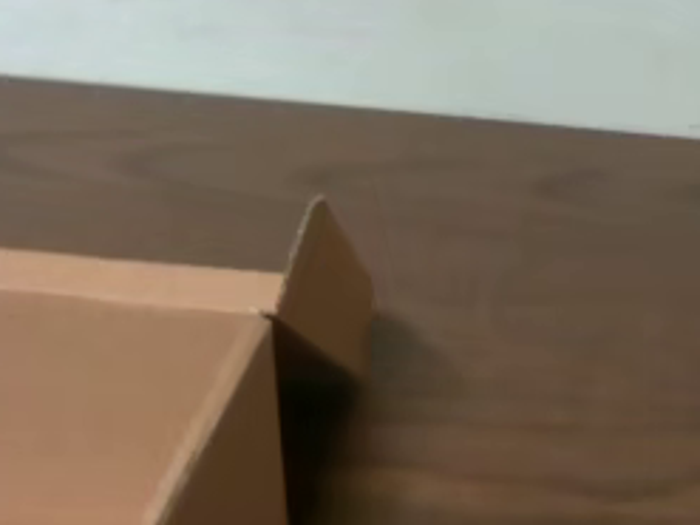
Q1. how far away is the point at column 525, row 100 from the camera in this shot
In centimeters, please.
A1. 60.0 centimeters, roughly.

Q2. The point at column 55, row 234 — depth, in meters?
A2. Around 0.498 meters.

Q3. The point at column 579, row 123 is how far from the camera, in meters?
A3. The point at column 579, row 123 sits about 0.602 meters away.

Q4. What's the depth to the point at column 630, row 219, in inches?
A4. 19.7 inches.

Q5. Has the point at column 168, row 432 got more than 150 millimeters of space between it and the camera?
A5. Yep.

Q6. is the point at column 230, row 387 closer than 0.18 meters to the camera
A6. Nope.

